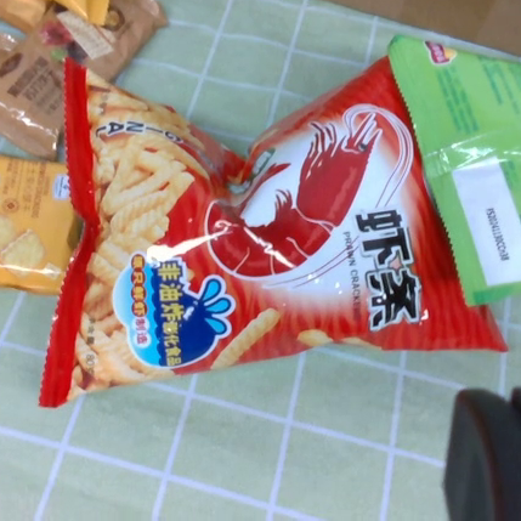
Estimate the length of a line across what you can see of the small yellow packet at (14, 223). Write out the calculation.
Physical size ≈ 6.7 cm
Edge pixels: (5, 287), (23, 161)
Apparent size = √((23 - 5)² + (287 - 161)²) = 127 px
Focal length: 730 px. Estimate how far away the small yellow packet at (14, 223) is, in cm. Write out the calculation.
Distance from the camera = focal length × physical size / apparent size = 730 × 6.7 / 127 = 38.5 cm
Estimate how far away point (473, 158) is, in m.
0.327
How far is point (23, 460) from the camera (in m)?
0.327
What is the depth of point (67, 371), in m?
0.320
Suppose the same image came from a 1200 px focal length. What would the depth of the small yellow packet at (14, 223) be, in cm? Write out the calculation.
Distance from the camera = focal length × physical size / apparent size = 1200 × 6.7 / 127 = 63.3 cm
